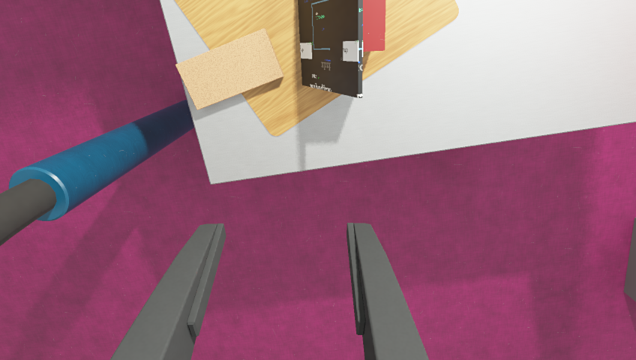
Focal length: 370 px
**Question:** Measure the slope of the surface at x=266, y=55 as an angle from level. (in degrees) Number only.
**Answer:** 0

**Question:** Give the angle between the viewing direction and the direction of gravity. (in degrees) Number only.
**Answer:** 20

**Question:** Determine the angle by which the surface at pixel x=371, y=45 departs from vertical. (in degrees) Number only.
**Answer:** 90

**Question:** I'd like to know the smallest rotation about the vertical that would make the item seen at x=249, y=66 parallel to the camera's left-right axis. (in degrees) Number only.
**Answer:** 20

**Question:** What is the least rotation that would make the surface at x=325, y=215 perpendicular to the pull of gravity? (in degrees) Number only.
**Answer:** 0

